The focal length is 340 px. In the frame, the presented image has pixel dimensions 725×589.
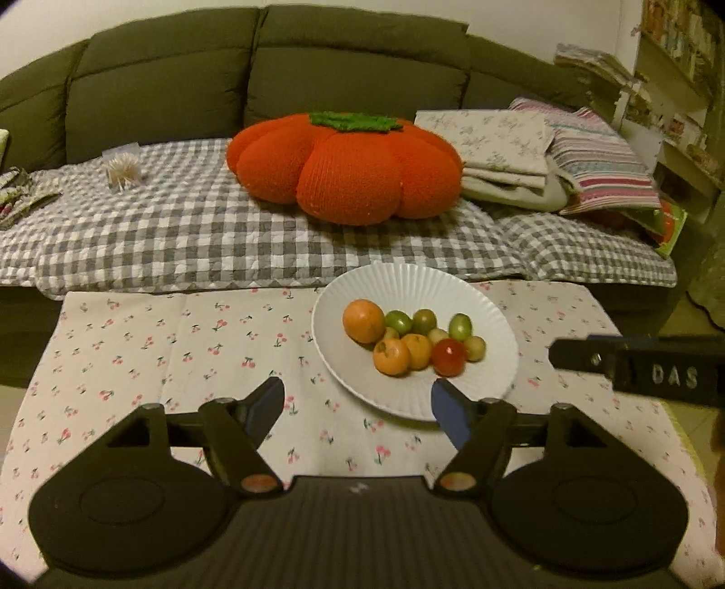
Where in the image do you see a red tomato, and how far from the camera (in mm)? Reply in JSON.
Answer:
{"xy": [448, 357], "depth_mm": 312}

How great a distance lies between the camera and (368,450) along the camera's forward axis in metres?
0.271

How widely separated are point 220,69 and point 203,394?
81.7 centimetres

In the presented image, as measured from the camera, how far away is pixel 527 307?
440 millimetres

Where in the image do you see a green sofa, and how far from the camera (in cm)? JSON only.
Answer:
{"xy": [181, 81], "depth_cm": 64.7}

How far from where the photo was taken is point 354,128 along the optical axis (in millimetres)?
436

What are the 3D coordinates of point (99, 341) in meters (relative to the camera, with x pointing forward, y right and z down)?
(0.309, -0.302, 0.043)

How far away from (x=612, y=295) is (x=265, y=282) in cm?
68.7

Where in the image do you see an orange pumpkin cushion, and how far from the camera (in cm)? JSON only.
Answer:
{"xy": [349, 167], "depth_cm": 38.3}

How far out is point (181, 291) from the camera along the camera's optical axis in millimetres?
381

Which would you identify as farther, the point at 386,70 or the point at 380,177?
the point at 386,70

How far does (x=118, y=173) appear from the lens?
0.451 metres

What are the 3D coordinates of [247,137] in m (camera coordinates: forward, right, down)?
(0.438, -0.164, -0.247)

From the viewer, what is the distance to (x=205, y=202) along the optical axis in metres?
0.424

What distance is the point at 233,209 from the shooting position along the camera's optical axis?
1.391 feet

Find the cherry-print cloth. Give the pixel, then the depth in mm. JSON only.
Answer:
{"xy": [181, 344], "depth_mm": 330}

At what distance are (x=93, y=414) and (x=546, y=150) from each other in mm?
911

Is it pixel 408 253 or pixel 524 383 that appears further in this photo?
pixel 408 253

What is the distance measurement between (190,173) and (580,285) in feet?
2.442

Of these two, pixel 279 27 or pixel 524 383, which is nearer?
pixel 524 383

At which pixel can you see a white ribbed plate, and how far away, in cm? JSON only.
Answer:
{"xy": [493, 376], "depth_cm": 30.8}

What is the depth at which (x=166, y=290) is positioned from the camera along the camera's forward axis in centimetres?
37.5
